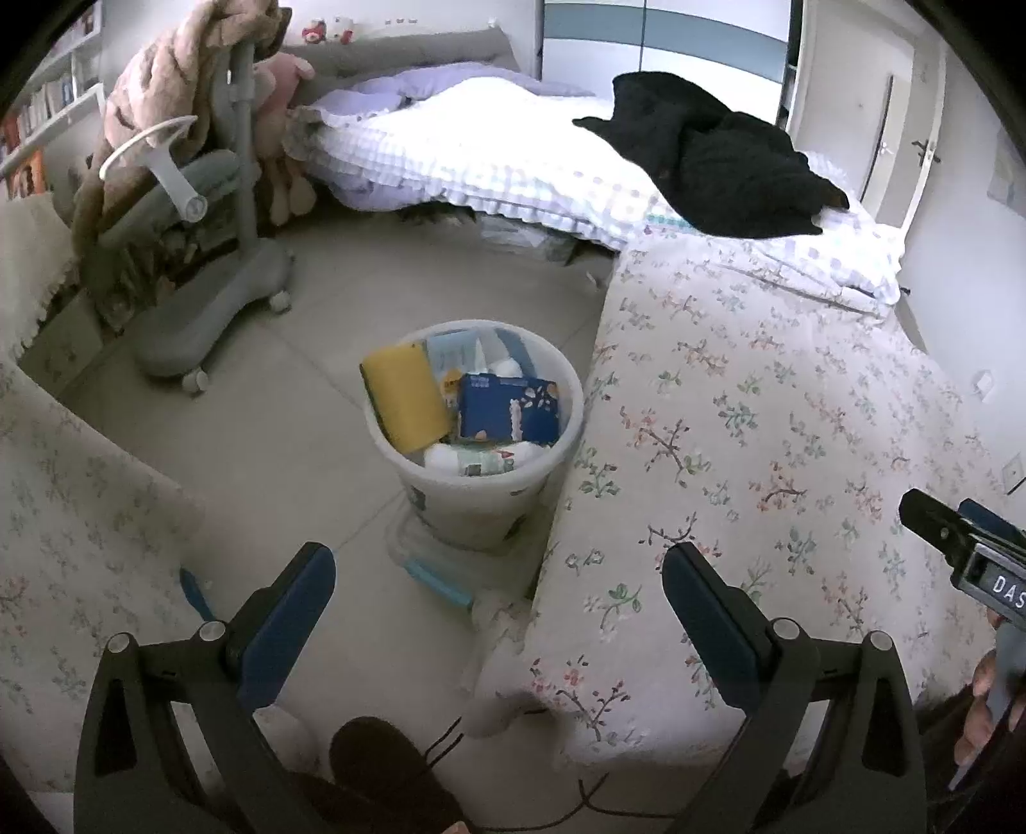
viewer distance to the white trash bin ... 0.32 m
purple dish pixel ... Not visible
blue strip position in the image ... (438, 580)
